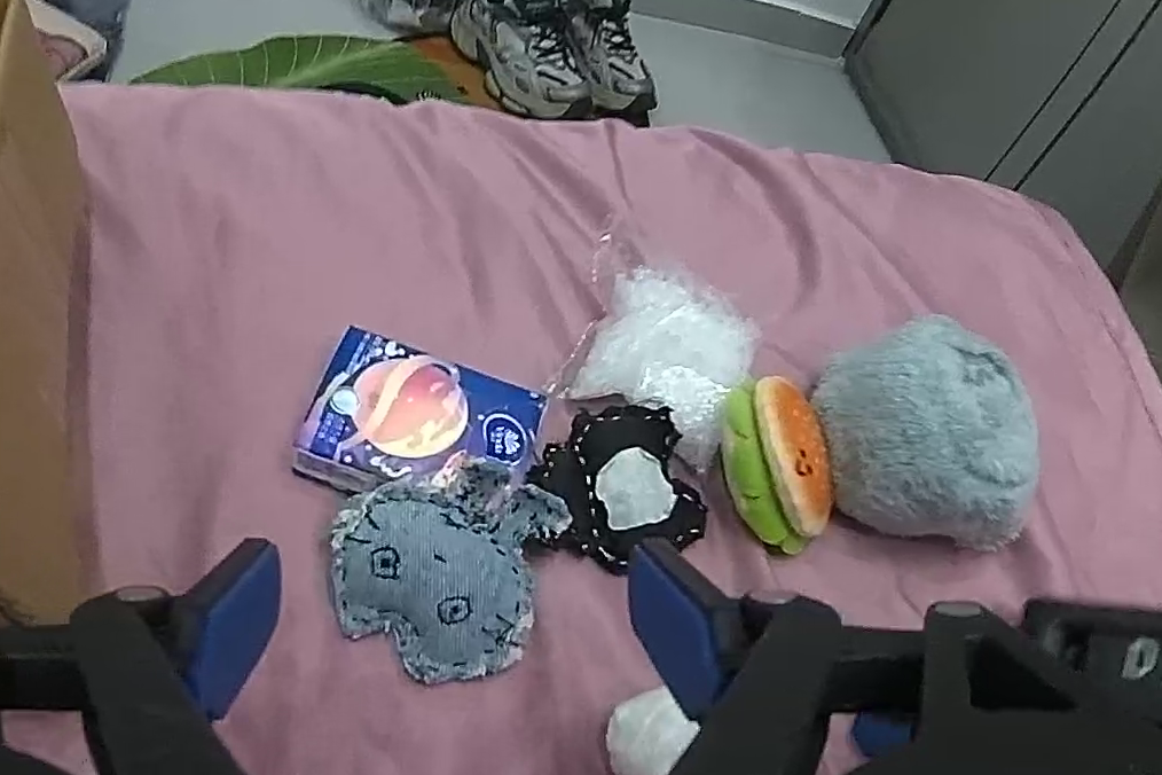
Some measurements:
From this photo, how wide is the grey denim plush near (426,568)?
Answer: It's about 6.2cm across.
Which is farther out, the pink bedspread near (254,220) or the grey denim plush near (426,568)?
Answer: That would be the pink bedspread.
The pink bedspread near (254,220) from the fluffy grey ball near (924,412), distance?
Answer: Straight line: 25.3cm.
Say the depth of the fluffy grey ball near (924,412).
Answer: 25.4cm.
